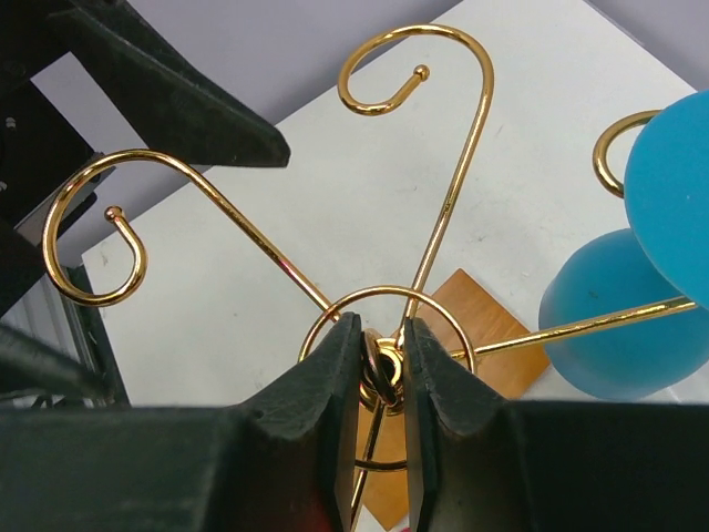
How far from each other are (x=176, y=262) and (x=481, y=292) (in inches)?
14.31

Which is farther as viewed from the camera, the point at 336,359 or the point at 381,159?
the point at 381,159

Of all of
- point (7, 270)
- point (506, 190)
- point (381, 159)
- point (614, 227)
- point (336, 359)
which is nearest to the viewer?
point (336, 359)

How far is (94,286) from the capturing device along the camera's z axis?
619 mm

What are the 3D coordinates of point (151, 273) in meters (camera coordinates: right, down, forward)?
(-0.245, 0.009, 0.600)

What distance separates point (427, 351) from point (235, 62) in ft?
1.74

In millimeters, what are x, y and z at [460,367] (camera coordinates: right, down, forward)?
(22, 21, 99)

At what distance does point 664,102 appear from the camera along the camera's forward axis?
19.23 inches

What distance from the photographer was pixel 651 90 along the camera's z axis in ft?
1.63

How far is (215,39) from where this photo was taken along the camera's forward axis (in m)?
0.52

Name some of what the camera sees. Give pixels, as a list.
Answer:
- hanging blue glass (634, 327)

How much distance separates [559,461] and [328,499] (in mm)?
45

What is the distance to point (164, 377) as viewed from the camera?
546mm

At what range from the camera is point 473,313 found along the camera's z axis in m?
0.46

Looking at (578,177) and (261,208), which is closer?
(578,177)

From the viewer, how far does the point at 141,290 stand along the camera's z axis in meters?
0.59

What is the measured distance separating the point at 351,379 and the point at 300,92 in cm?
58.3

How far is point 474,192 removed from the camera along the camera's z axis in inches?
20.29
